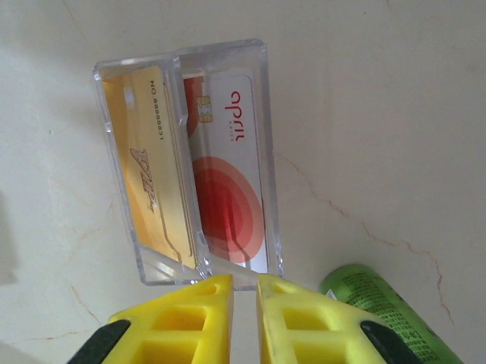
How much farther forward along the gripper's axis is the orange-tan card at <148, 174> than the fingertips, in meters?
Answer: Around 0.061 meters to go.
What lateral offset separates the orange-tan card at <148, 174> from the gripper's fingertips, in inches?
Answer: Just about 1.8 inches left.
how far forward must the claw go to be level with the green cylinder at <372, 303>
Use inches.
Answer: 2.0 inches.
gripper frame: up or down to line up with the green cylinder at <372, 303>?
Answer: It's down.
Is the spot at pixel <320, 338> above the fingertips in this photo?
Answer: No.
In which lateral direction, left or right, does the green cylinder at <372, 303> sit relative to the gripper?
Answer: The answer is right.
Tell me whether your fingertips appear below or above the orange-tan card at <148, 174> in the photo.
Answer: The fingertips appear below the orange-tan card at <148, 174> in the photo.
